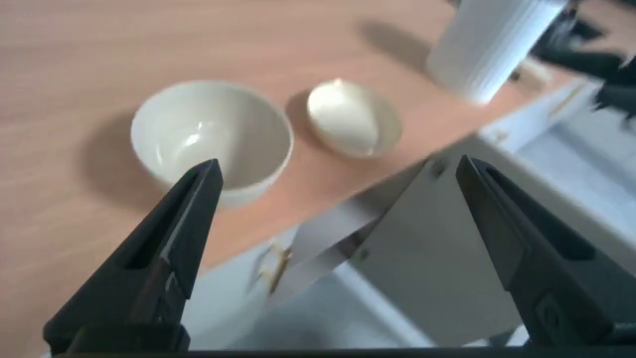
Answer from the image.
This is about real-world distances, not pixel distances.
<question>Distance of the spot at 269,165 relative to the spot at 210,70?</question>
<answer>20.8 cm.</answer>
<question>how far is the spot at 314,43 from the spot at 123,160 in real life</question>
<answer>37.5 cm.</answer>
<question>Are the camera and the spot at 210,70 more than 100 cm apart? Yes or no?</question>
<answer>No.</answer>
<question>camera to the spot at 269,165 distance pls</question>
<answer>31.9 cm.</answer>
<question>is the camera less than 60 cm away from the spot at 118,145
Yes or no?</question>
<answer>Yes.</answer>
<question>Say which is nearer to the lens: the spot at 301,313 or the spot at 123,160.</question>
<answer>The spot at 123,160.</answer>
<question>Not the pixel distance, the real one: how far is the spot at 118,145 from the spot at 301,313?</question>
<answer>81.8 cm.</answer>
